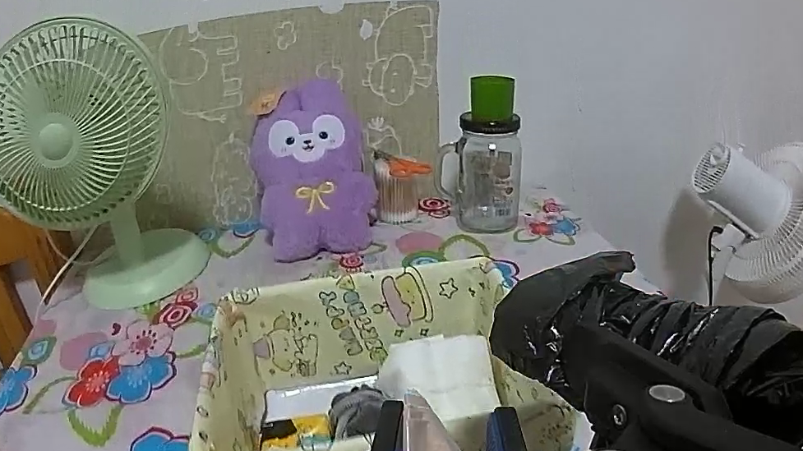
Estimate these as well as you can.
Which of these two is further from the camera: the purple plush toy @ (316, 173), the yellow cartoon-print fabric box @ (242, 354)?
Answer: The purple plush toy is farther.
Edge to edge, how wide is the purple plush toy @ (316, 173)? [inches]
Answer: Best guess: 5in.
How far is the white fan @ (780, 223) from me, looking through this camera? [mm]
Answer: It's roughly 671mm from the lens.
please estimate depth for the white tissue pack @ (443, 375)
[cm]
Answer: Depth: 31cm.
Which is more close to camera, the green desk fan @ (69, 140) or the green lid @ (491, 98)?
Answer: I'd say the green desk fan.
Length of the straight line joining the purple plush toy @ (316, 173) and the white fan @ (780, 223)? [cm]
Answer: Around 69cm.
